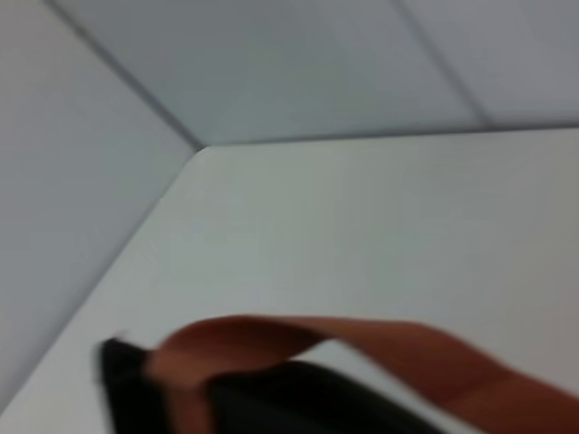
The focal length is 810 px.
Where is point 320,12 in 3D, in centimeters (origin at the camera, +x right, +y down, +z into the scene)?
(2.1, -14.1, 56.3)

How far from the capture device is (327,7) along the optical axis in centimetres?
55.4

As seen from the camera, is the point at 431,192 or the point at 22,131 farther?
the point at 22,131

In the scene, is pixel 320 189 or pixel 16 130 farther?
pixel 16 130

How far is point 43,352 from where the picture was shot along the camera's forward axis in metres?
0.84

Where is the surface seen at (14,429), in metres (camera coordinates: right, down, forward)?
(-0.258, 0.199, 0.765)

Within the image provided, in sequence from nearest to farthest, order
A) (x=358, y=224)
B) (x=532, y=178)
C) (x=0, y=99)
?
(x=532, y=178), (x=358, y=224), (x=0, y=99)

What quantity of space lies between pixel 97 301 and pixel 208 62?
0.27 metres

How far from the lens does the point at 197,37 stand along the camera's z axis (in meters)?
0.70

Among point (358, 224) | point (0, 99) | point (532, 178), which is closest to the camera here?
point (532, 178)

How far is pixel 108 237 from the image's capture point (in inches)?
34.38

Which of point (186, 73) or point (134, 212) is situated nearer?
point (186, 73)

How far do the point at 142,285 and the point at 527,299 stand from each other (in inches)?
16.83

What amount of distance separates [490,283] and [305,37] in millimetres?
236

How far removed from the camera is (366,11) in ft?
1.75

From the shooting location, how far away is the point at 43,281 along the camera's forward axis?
0.84 meters

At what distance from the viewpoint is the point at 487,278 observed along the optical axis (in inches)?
18.86

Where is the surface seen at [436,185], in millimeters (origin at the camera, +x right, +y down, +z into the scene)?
(102, -22, 571)

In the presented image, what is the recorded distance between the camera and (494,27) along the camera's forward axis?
479 millimetres

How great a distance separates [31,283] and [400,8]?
501mm

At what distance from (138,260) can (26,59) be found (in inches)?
9.03

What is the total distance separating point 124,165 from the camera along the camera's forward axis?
2.874 ft

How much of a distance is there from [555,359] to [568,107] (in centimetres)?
16.9
